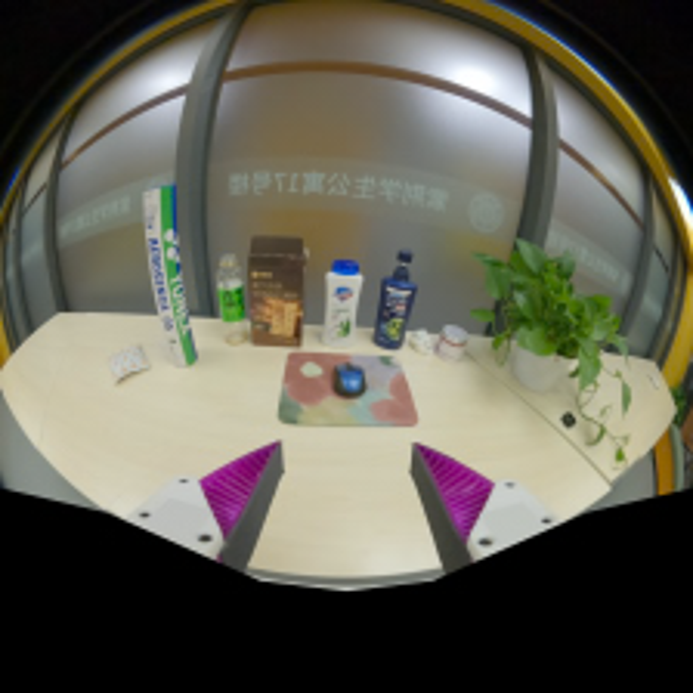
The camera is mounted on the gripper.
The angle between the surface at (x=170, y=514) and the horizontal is 32 degrees.
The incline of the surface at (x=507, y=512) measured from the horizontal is 35 degrees.
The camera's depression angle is 35 degrees.
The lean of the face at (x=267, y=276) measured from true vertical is 0 degrees.
